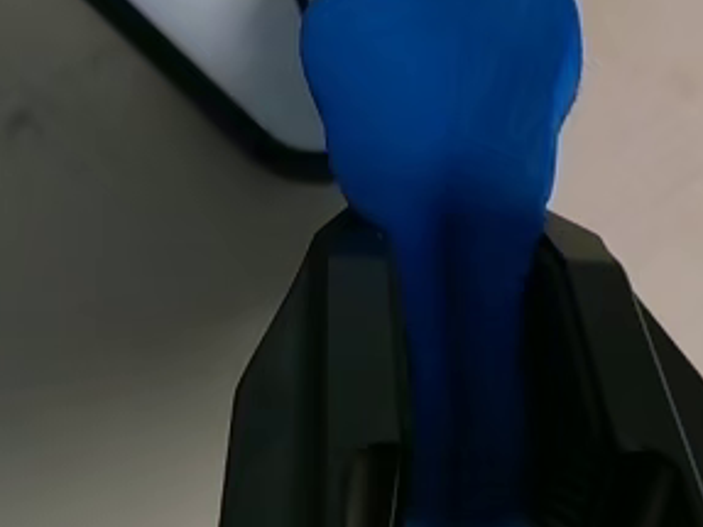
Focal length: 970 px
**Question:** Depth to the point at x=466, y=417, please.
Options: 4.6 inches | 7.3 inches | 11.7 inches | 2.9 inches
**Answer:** 4.6 inches

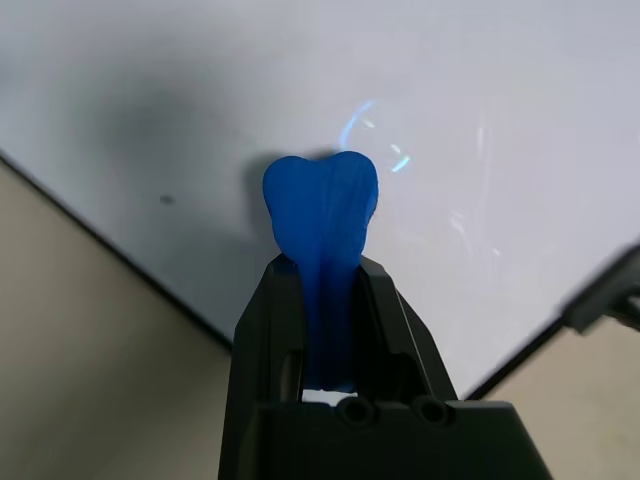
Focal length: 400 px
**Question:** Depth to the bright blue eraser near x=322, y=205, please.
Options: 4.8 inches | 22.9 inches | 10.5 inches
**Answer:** 4.8 inches

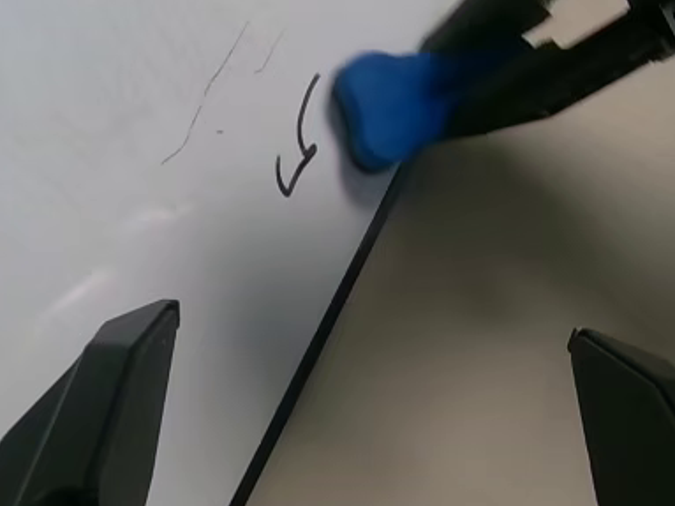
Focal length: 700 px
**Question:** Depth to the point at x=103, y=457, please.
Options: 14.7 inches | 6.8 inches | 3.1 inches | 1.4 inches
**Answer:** 3.1 inches

